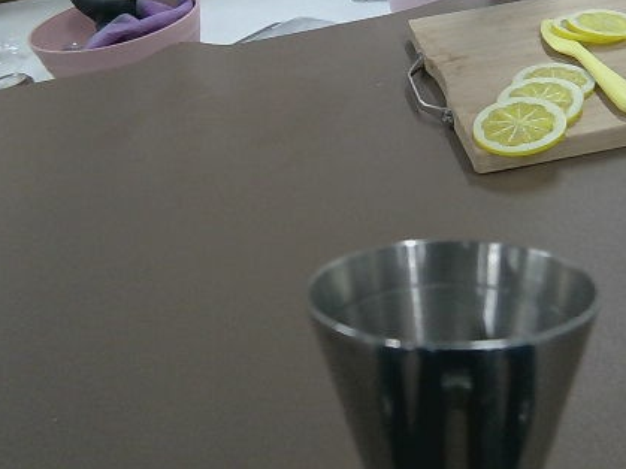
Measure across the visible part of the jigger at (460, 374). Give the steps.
Actual size ≈ 4.5 cm
Endpoints: (330, 374), (574, 374)
Apparent size = 574 − 330 = 244 px
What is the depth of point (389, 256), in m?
0.159
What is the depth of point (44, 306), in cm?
39.3
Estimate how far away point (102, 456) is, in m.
0.304
